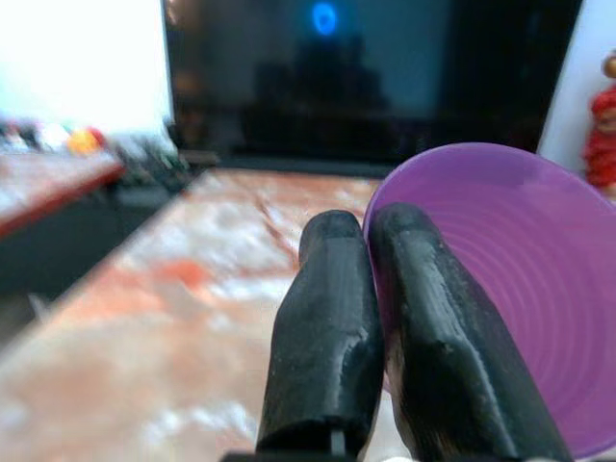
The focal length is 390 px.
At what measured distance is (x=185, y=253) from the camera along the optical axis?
45.1 cm

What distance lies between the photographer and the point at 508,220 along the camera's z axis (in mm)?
123

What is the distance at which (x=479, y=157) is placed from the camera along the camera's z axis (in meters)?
0.110

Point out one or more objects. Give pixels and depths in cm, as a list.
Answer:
- purple bowl [510,289]: 12.7 cm

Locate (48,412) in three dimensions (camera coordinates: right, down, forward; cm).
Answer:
(-16.9, 12.0, 25.1)

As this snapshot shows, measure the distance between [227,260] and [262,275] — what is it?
52mm

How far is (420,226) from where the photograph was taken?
80 mm

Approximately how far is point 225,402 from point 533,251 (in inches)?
8.69

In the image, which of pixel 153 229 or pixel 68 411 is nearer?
pixel 68 411

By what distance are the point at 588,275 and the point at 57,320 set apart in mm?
380

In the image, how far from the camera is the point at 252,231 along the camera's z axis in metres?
0.514

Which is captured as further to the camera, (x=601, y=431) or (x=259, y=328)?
(x=259, y=328)

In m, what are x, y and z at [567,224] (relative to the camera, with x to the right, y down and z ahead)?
(0.076, -0.001, 0.112)

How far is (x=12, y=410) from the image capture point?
25.2 centimetres

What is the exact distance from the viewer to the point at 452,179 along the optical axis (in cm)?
11.6

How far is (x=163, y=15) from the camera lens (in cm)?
104.6

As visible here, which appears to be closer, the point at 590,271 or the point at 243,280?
the point at 590,271

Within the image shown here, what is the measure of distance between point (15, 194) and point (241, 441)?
1.856 feet
